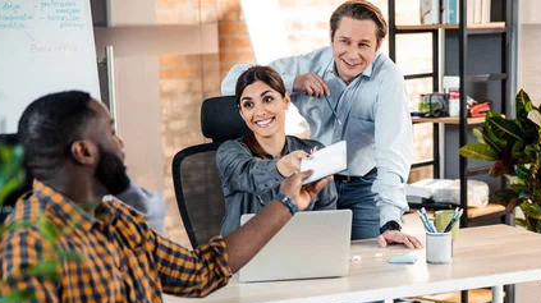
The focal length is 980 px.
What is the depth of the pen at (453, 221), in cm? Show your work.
Edges: (460, 207), (448, 232)
Real size across the line of sight ≈ 8.8 cm
Apparent size = √((460 − 448)² + (232 − 207)²) = 28 px
Distance = focal length × real size ÷ apparent size = 980 × 8.8 ÷ 28 = 308.0 cm
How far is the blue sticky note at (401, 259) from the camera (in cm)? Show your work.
Edges: (388, 260), (417, 259)
Real size across the line of sight ≈ 8.9 cm
Apparent size = √((417 − 388)² + (260 − 259)²) = 29 px
Distance = focal length × real size ÷ apparent size = 980 × 8.9 ÷ 29 = 300.8 cm
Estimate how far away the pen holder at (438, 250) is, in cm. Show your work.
Edges: (438, 232), (438, 264)
Real size across the line of sight ≈ 9.9 cm
Apparent size = 264 − 232 = 32 px
Distance = focal length × real size ÷ apparent size = 980 × 9.9 ÷ 32 = 303.2 cm
